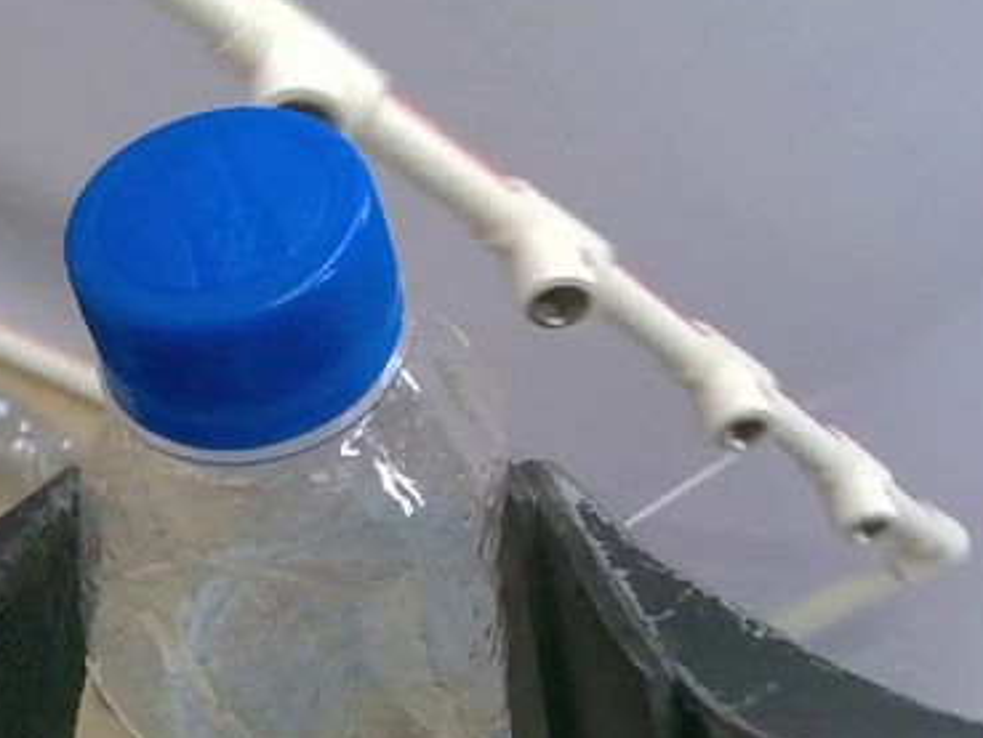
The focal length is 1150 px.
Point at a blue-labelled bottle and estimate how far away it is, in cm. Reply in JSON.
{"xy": [294, 454], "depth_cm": 11.5}
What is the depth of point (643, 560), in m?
0.107
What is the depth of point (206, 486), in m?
0.118
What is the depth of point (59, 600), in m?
0.120
